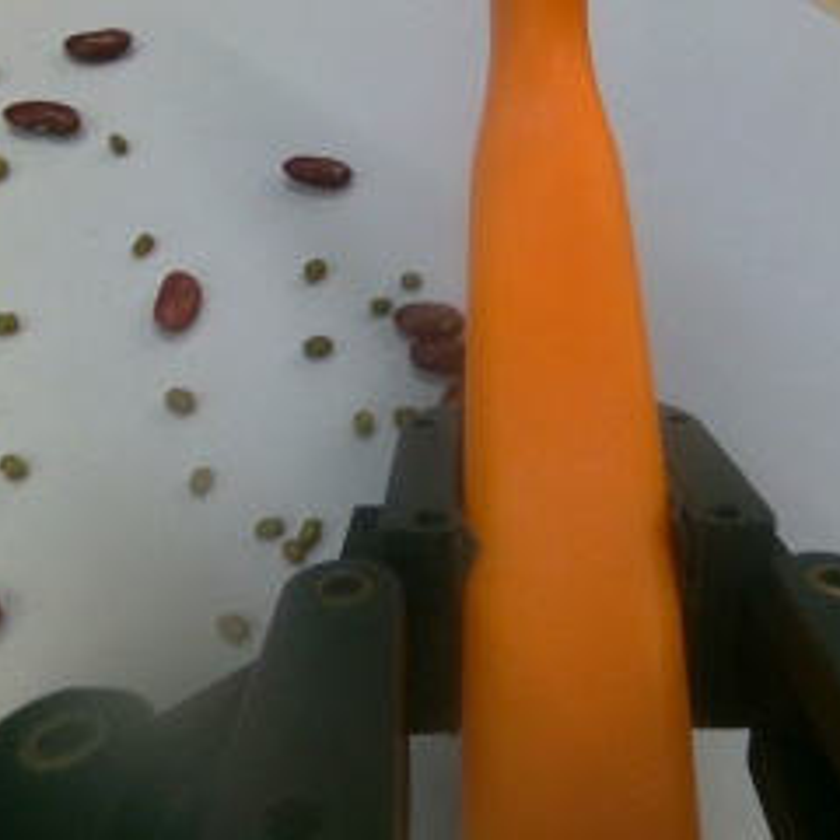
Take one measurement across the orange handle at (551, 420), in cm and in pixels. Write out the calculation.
Physical span ≈ 2.1 cm
Edges: (468, 424), (657, 416)
Span in the image = √((657 - 468)² + (424 - 416)²) = 189 px
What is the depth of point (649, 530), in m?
0.08
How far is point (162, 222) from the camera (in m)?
0.17
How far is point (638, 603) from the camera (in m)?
0.07
